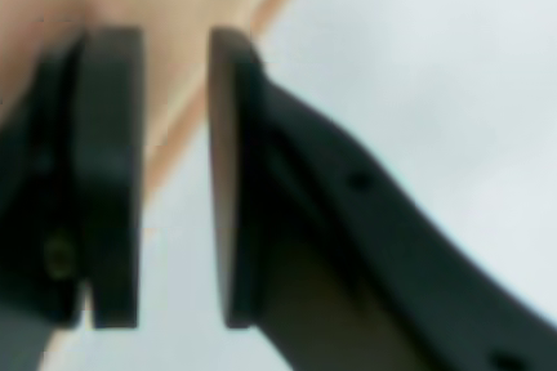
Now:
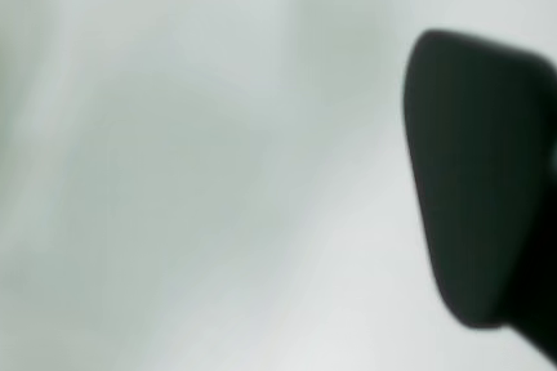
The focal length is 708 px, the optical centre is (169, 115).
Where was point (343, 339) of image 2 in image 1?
out of view
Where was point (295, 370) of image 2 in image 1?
out of view
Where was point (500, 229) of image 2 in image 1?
on the gripper
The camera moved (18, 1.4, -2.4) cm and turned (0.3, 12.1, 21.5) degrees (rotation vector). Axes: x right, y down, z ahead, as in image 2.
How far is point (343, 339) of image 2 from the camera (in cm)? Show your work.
Match in image 1: out of view, so can't triangulate
Estimated depth ≈ 28.4 cm
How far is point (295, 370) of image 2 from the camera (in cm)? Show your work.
Match in image 1: out of view, so can't triangulate
Estimated depth ≈ 27.7 cm
